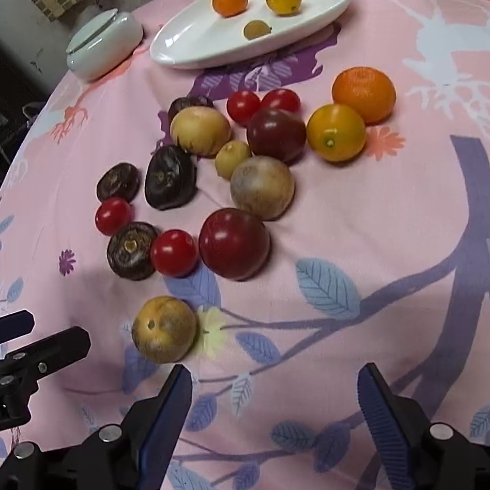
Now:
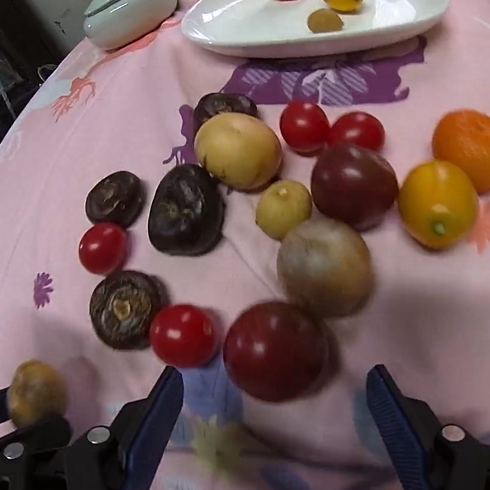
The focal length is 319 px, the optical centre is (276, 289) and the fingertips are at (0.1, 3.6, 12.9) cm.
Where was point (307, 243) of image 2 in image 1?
[243, 169]
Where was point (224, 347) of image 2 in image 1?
[199, 242]
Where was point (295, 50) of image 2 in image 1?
[237, 56]
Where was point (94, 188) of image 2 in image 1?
[102, 179]
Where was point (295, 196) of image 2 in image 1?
[238, 148]
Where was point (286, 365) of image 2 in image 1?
[240, 245]
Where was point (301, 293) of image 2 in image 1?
[245, 202]
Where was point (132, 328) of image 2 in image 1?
[138, 259]
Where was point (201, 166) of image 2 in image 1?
[177, 144]
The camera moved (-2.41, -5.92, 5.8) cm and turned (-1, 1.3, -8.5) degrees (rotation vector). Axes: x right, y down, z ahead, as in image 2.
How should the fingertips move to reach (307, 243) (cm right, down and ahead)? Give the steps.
Same point in image 1: (243, 169)
Lens distortion: too large to triangulate
Depth ≈ 12.2 cm
Right of the camera = (x − centre x) × depth ÷ focal length = (307 − 276) × 12.2 ÷ 319 = 1.2 cm
Down from the camera = (y − centre y) × depth ÷ focal length = (243 − 289) × 12.2 ÷ 319 = -1.8 cm
Offset = (right, down, depth) − fingertips = (1.2, -1.8, 12.2) − (0.1, 3.6, 12.9) = (1.1, -5.4, -0.7) cm
Would closing now pinch that exact spot? no
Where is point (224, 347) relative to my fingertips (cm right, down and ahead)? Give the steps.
Same point in image 1: (199, 242)
Lens distortion: small
Without the rotation = (199, 242) rotated by (1, -1.3, 8.5) degrees = (199, 225)
Shift in y = 225 − 347 = -122 px
Pixels from centre = 225 − 289 = -64 px
Depth = (focal length × move down − pixels from centre × move ahead) ÷ shift = (319 × (-5.92) − (-64) × 5.8) ÷ (-122) = (-1888.48 − (-371.2)) ÷ (-122) = -1517.28 ÷ (-122) = 12.4 cm
Right of the camera = (x − centre x) × depth ÷ focal length = (224 − 276) × 12.4 ÷ 319 = -2.0 cm
Down from the camera = (y − centre y) × depth ÷ focal length = (347 − 289) × 12.4 ÷ 319 = 2.3 cm
Offset = (right, down, depth) − fingertips = (-2.0, 2.3, 12.4) − (0.1, 3.6, 12.9) = (-2.1, -1.3, -0.5) cm
Would closing now pinch that exact spot? maybe
